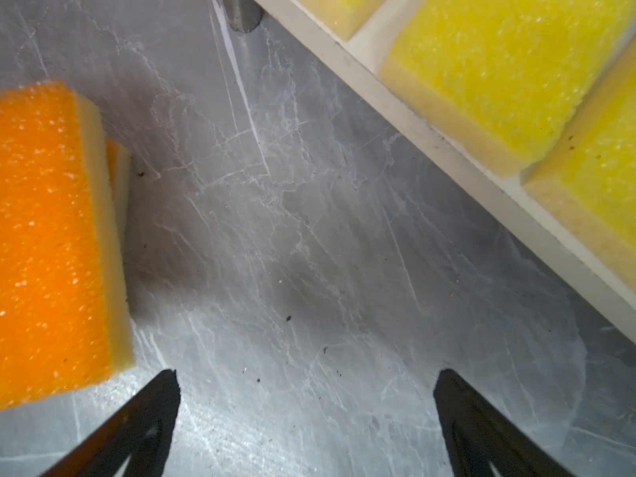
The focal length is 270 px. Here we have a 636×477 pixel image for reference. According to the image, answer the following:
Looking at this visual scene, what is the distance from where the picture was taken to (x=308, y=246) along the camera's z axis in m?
0.172

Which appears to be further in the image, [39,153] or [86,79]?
[86,79]

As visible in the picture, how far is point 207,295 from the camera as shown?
163mm

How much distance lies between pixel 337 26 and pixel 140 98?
140 millimetres

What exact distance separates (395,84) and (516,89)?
0.043 m

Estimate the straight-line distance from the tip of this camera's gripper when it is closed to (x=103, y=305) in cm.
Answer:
8.3

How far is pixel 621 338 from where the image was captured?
0.185 metres

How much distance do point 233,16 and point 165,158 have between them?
10.0 cm

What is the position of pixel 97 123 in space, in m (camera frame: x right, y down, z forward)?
(-0.102, -0.050, 0.120)

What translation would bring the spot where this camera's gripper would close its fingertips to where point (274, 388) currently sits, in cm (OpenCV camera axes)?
(-2.3, 3.6, 6.5)

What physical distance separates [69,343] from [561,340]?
26.4 centimetres

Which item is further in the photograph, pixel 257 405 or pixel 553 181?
pixel 257 405

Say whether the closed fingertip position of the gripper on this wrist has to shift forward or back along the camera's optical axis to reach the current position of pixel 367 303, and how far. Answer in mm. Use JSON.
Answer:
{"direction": "forward", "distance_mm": 76}

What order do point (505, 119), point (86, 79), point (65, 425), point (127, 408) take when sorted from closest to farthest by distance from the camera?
point (127, 408) < point (505, 119) < point (65, 425) < point (86, 79)

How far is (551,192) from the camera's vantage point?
4.25 inches

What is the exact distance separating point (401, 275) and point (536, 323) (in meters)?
0.094

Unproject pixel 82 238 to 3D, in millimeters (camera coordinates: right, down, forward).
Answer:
(-91, 0, 101)

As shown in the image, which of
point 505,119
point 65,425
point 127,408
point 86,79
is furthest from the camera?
point 86,79

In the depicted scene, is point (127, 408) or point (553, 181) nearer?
point (127, 408)

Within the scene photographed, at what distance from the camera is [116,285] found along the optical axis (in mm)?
111

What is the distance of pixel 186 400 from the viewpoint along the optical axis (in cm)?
15.6

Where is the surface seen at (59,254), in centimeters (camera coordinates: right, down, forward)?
(-9.8, 0.6, 9.8)

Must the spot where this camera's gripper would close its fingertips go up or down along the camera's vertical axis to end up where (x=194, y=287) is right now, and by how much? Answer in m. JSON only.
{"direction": "up", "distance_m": 0.020}

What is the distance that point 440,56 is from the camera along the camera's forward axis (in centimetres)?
9.8

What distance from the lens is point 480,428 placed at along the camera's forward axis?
7.3cm

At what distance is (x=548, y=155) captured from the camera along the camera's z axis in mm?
106
